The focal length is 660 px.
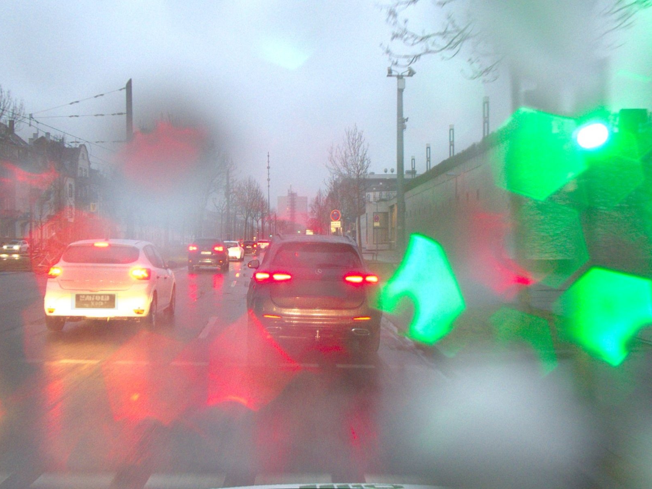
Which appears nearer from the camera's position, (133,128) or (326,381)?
(326,381)

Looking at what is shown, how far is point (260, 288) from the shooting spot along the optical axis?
8198 millimetres

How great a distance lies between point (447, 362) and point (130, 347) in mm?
4822

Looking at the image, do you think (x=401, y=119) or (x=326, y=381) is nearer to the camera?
(x=326, y=381)

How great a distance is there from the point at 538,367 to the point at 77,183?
2924 centimetres

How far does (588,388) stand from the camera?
20.3 ft

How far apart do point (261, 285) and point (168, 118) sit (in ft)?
114

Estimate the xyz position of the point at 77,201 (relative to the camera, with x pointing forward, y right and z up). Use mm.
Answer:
(32760, -12450, 2045)

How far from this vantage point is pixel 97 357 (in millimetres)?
9938

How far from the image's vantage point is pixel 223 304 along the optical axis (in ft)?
26.3

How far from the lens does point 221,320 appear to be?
26.8 feet

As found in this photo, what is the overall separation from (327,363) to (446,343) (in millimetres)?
1986

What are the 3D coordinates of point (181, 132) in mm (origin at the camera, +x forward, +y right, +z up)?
(41260, -9108, 6702)

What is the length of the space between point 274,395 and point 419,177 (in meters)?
52.1

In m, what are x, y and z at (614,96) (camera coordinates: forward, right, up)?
(5.91, 2.58, 1.26)

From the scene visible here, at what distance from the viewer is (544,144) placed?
29.7 metres

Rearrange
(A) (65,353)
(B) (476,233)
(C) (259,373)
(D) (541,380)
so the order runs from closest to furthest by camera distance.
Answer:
(D) (541,380)
(C) (259,373)
(A) (65,353)
(B) (476,233)

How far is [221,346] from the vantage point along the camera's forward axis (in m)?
8.06

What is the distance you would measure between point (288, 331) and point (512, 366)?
2.77 metres

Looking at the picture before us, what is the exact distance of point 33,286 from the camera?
9887 mm

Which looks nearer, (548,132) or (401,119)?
(401,119)

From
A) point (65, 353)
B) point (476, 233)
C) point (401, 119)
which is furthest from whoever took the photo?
point (476, 233)

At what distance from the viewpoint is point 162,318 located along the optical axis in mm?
10351
